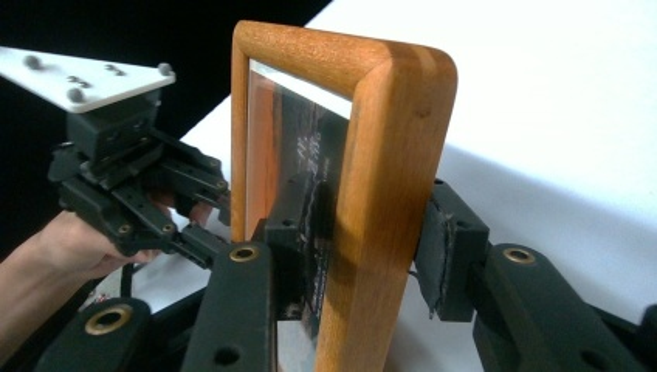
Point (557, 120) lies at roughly 0.20 m from the camera.
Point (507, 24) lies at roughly 0.28 m from the camera.
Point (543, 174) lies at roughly 0.18 m from the camera.
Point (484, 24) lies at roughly 0.29 m from the camera.
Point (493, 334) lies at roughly 0.06 m from the camera.
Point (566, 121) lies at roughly 0.19 m from the camera.
